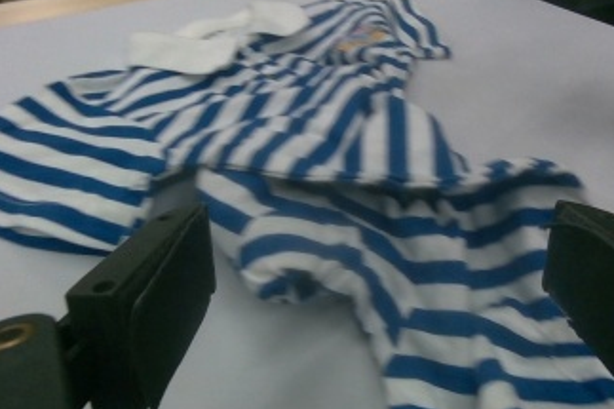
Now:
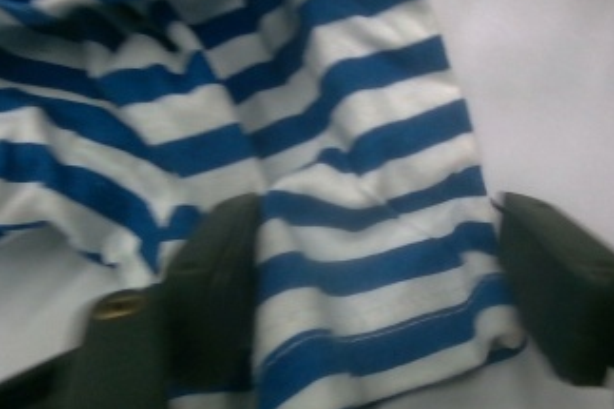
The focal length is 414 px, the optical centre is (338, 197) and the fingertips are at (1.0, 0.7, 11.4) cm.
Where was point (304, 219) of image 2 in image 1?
[497, 340]
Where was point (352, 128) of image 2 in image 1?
[537, 291]
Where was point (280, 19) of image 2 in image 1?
[488, 211]
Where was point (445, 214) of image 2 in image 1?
[582, 365]
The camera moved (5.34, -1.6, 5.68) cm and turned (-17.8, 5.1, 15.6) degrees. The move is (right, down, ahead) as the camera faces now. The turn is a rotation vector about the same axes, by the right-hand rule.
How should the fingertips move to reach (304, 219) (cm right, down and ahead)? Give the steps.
In image 1: (497, 340)
Lens distortion: small
With the camera's turn undone = (497, 340) rotated by (17.8, -5.1, -15.6) degrees = (464, 166)
Shift in x = 464 − 304 = 160 px
Pixels from centre = 464 − 338 = 126 px
Depth = (focal length × move right − pixels from centre × move ahead) ÷ shift = (414 × 5.34 − 126 × 5.68) ÷ 160 = (2210.76 − 715.68) ÷ 160 = 1495.08 ÷ 160 = 9.3 cm
Right of the camera = (x − centre x) × depth ÷ focal length = (304 − 338) × 9.3 ÷ 414 = -0.8 cm
Down from the camera = (y − centre y) × depth ÷ focal length = (219 − 197) × 9.3 ÷ 414 = 0.5 cm
Offset = (right, down, depth) − fingertips = (-0.8, 0.5, 9.3) − (1.0, 0.7, 11.4) = (-1.8, -0.2, -2.1) cm
Between the fingers? yes
